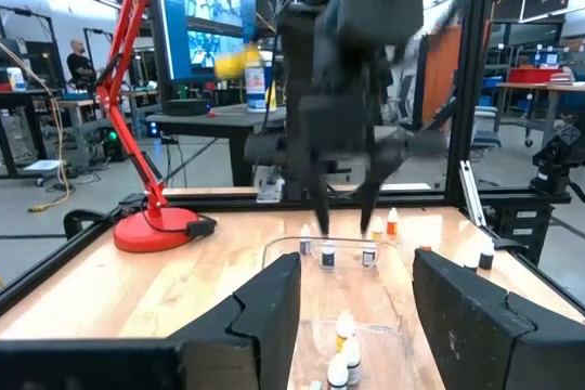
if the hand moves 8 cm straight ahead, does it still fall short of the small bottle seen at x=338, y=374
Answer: Yes
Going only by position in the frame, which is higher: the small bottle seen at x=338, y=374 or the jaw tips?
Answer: The jaw tips
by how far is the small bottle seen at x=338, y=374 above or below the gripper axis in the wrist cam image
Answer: 21.8 cm down
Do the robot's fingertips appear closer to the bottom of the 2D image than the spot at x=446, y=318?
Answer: No
